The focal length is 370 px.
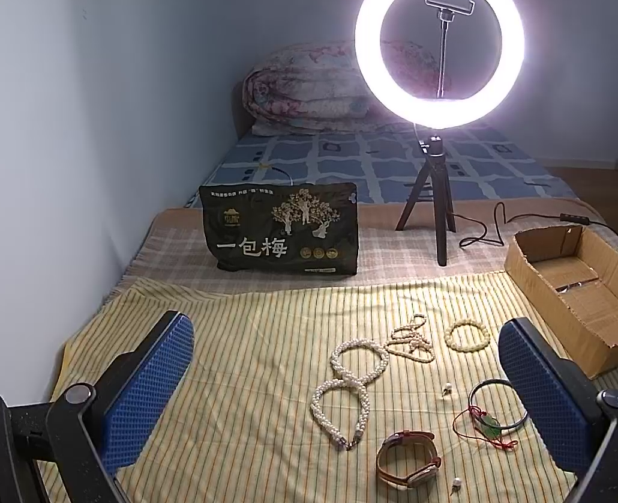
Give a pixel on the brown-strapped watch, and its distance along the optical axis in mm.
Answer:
(408,458), 314 mm

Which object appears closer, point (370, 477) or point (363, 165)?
point (370, 477)

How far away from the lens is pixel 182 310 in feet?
1.683

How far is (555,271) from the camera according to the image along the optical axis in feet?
1.662

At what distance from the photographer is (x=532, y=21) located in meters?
1.362

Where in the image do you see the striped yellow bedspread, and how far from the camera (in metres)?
(233, 481), 0.305 metres

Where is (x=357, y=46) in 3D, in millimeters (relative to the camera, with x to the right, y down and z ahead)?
(61, -271, 436)

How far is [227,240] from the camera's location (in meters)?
0.571

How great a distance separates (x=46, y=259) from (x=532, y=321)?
662mm

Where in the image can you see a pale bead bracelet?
(467, 334)

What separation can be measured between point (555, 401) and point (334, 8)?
179.4 cm

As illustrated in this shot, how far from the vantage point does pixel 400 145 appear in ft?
3.765

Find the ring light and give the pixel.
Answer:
(440, 42)

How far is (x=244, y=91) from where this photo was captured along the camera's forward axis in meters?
1.188

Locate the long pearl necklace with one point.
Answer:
(348, 388)

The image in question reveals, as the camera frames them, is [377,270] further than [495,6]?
Yes

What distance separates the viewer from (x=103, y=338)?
1.498 ft

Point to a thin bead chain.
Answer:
[408, 343]

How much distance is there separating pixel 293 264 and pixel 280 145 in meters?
0.733

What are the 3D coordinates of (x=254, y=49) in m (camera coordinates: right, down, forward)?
(-0.261, -0.885, 1.460)

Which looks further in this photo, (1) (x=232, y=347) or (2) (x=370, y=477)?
(1) (x=232, y=347)

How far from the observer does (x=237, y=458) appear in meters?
0.327

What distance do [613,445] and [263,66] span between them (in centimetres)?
132.2
